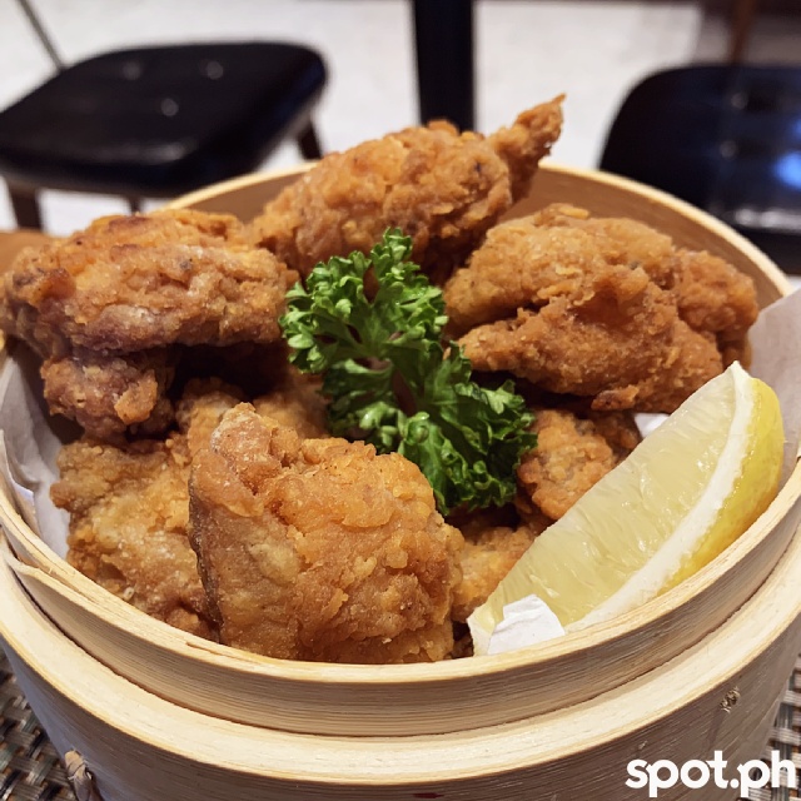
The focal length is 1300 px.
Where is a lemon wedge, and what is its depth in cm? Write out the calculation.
Pixel: (653, 511)
Edges: (478, 653), (779, 408)
Apparent size = sqrt((779 - 478)**2 + (653 - 408)**2) = 388 px
Physical size ~ 7.3 cm
Distance from the camera = focal length * physical size / apparent size = 1300 * 7.3 / 388 = 24.5 cm
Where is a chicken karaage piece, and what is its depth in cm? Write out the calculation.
Pixel: (408, 193)
Edges: (255, 238), (556, 138)
Apparent size = sqrt((556 - 255)**2 + (238 - 138)**2) = 317 px
Physical size ~ 6.9 cm
Distance from the camera = focal length * physical size / apparent size = 1300 * 6.9 / 317 = 28.3 cm
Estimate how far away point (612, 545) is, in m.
0.243
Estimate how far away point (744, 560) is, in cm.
23.2
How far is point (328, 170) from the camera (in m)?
0.287
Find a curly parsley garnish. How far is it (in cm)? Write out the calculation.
Pixel: (406, 376)
Edges: (316, 268), (508, 498)
Apparent size = sqrt((508 - 316)**2 + (498 - 268)**2) = 300 px
Physical size ~ 6.3 cm
Distance from the camera = focal length * physical size / apparent size = 1300 * 6.3 / 300 = 27.3 cm
